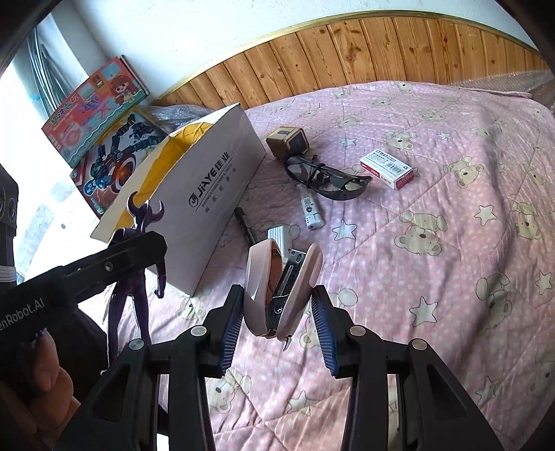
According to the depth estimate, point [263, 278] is 10.6 centimetres from the camera.
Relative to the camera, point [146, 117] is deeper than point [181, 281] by 43.5 centimetres.
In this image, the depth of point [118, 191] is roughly 64.5 centimetres.
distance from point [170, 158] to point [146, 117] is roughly 50.5 centimetres
